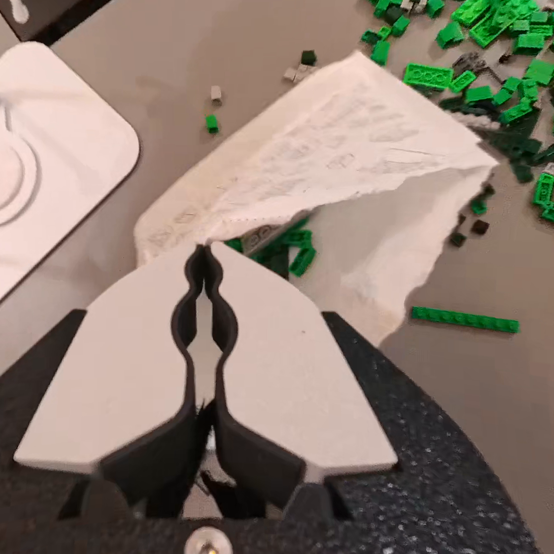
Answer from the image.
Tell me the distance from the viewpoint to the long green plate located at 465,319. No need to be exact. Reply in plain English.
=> About 12in.
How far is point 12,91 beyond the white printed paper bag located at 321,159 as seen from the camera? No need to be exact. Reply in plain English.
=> About 7in further away.
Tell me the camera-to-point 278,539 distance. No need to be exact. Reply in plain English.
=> About 2in.
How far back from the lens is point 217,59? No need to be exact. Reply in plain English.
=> The camera is 13in from point 217,59.
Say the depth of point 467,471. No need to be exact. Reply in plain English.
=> Roughly 3in.
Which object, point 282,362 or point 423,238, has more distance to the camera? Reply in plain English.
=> I'd go with point 423,238.
